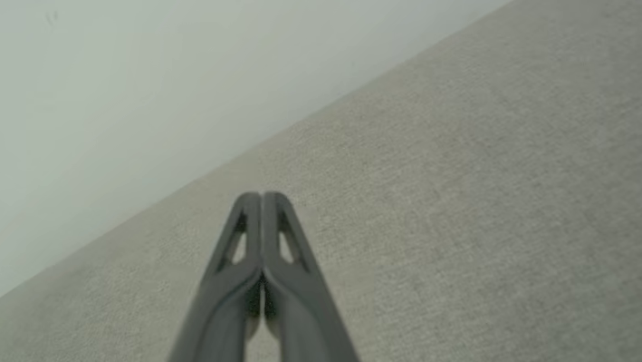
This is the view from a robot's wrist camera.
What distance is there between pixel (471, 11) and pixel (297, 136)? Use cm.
32.2 centimeters
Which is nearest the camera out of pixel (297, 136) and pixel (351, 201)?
pixel (351, 201)
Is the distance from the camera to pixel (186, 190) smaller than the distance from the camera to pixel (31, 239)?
yes
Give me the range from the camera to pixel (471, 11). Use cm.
61.3 centimeters
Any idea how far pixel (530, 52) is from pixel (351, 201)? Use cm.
17.7 centimeters
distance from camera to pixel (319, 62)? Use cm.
63.4 centimeters
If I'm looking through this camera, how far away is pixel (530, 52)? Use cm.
35.4 centimeters
